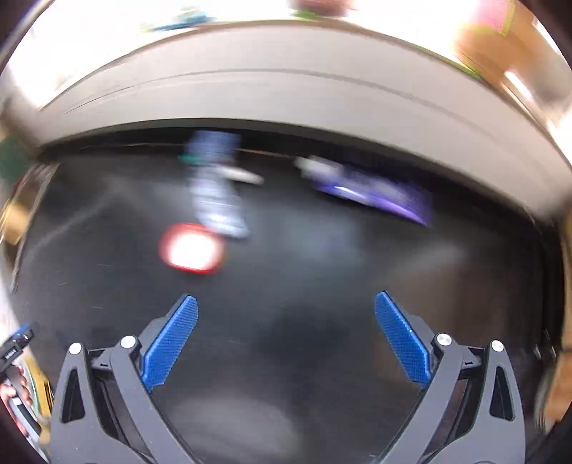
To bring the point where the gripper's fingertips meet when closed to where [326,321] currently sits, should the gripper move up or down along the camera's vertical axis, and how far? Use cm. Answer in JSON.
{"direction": "down", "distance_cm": 3.2}

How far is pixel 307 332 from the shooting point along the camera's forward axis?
16.6 centimetres

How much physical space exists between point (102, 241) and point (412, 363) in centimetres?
30.9

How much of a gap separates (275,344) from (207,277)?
3.23 inches

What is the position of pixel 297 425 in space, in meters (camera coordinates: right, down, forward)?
(0.008, 0.157, 0.135)

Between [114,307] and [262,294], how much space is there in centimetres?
16.7

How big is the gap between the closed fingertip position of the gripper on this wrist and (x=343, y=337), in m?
0.071

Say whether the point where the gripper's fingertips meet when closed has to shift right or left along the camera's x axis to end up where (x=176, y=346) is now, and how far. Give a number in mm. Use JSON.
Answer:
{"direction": "left", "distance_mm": 51}

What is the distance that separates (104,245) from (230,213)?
16.9 centimetres

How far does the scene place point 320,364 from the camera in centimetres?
15.6

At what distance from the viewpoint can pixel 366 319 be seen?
6.58 inches

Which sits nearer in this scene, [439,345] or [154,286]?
[439,345]

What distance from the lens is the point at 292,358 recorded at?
15.9cm

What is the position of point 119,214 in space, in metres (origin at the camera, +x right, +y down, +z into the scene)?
(-0.204, -0.026, 0.212)

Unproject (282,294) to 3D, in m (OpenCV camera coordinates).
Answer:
(-0.005, 0.047, 0.178)

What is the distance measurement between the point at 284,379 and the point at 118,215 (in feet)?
0.834

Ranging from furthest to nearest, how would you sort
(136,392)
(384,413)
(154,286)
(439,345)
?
(154,286)
(384,413)
(439,345)
(136,392)

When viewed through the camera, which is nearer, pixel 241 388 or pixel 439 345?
pixel 439 345

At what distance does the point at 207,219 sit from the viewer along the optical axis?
0.204 metres

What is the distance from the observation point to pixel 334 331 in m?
0.165

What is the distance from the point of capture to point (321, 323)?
0.168 m

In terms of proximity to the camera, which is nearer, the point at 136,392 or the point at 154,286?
the point at 136,392

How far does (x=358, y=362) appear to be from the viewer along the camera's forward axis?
155 mm

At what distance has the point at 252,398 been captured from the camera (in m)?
0.146

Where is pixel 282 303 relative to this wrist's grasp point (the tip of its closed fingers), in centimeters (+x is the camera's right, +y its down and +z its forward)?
(-0.6, 1.8, 4.6)

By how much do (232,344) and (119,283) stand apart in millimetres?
141

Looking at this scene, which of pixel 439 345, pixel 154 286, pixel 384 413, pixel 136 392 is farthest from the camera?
pixel 154 286
